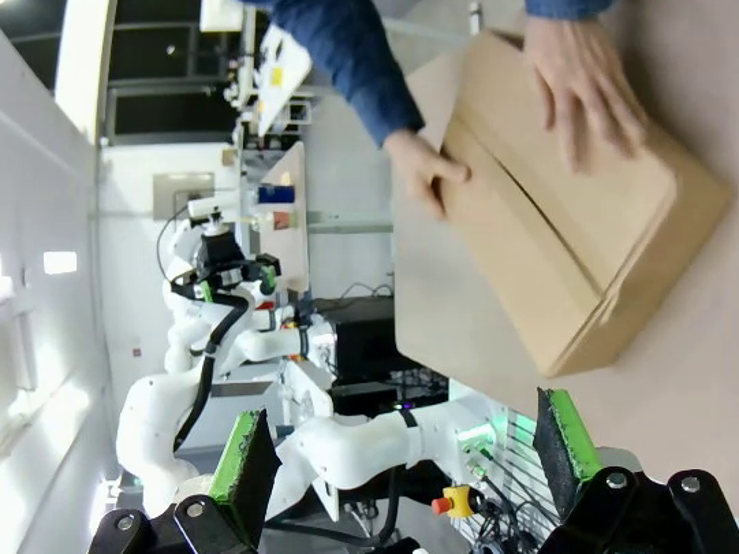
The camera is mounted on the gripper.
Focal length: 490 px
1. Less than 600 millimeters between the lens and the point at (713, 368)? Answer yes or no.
yes
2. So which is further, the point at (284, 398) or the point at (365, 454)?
point at (284, 398)
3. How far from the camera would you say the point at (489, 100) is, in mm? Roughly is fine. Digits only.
559
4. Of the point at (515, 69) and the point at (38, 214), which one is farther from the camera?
point at (38, 214)
